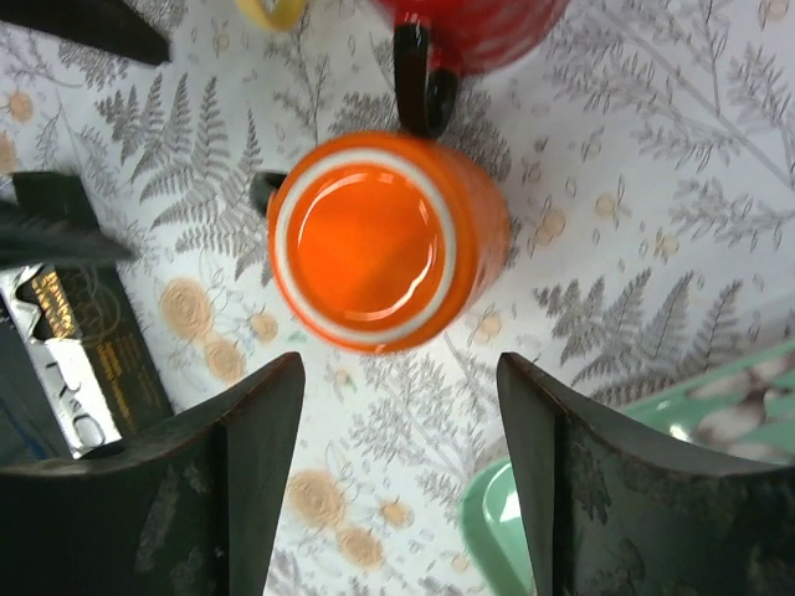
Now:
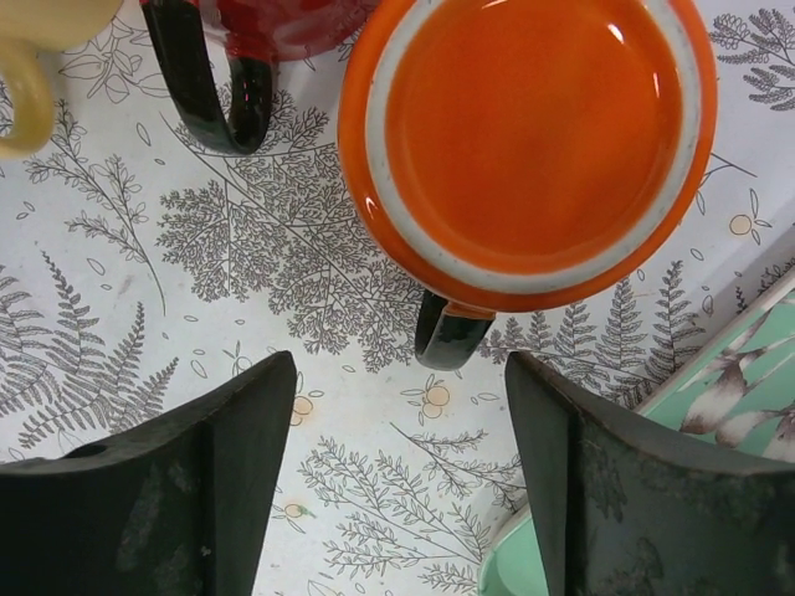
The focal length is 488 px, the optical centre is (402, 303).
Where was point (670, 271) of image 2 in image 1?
[728, 287]
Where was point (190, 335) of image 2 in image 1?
hidden
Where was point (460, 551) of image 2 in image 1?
[458, 468]
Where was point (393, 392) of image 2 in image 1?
hidden
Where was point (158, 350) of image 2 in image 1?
hidden
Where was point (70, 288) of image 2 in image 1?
[255, 142]
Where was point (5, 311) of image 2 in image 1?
[207, 144]
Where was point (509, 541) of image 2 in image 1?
[502, 475]
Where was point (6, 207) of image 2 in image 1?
[239, 70]
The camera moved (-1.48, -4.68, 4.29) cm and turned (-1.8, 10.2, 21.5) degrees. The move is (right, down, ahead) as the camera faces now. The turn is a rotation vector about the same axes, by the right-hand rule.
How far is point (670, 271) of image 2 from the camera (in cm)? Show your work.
In image 1: (728, 287)
Lens distortion: small
Corrected for the turn = (728, 287) rotated by (1.8, -10.2, -21.5) degrees = (590, 181)
Shift in y = 181 - 271 = -90 px
Pixels from centre = 181 - 303 = -122 px
Depth = (focal length × move down - pixels from centre × move ahead) / shift = (488 × (-4.68) - (-122) × 4.29) / (-90) = (-2283.84 - (-523.38)) / (-90) = -1760.46 / (-90) = 19.6 cm
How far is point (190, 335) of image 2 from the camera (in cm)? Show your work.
In image 1: hidden, so can't triangulate
Estimated depth ≈ 21.0 cm
